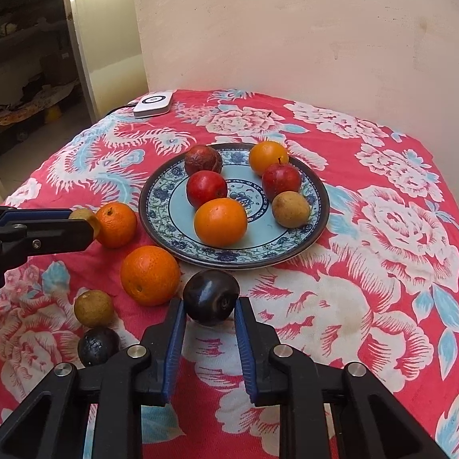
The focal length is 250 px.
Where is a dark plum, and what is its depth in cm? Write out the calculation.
Pixel: (211, 296)
Opposite edges: (200, 323), (218, 271)
Size in pixels = √((218 - 200)² + (323 - 271)²) = 55 px
True size ≈ 2.6 cm
Distance = focal length × true size / size in pixels = 250 × 2.6 / 55 = 11.8 cm
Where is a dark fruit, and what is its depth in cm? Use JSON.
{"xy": [99, 345], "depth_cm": 11.1}
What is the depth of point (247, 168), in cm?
22.5
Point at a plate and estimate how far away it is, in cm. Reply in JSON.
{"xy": [315, 228], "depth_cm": 15.9}
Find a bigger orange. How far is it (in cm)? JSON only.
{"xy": [150, 274], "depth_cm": 12.6}
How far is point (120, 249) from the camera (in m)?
0.174
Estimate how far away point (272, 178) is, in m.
0.176
